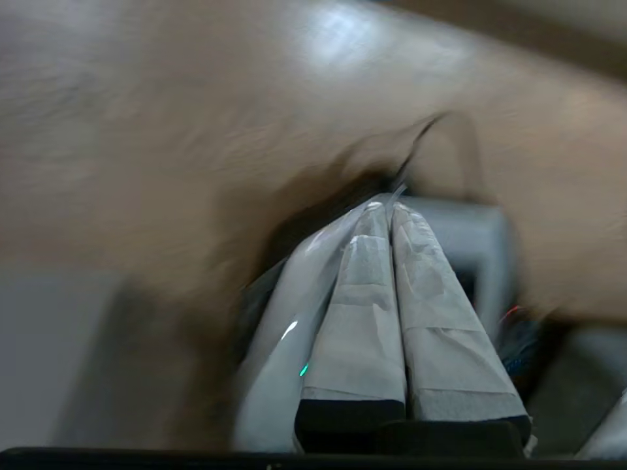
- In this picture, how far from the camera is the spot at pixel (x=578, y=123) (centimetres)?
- Somewhere near 95.7 cm.
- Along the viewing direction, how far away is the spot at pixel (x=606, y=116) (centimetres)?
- Maybe 96.8 cm.
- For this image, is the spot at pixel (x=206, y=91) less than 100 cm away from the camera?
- yes
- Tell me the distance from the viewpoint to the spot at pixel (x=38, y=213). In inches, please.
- 32.3 in or so.
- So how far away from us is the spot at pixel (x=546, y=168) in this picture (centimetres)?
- Roughly 99.0 cm.
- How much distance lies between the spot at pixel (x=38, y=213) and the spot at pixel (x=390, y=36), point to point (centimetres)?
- Around 73.4 cm, point to point.
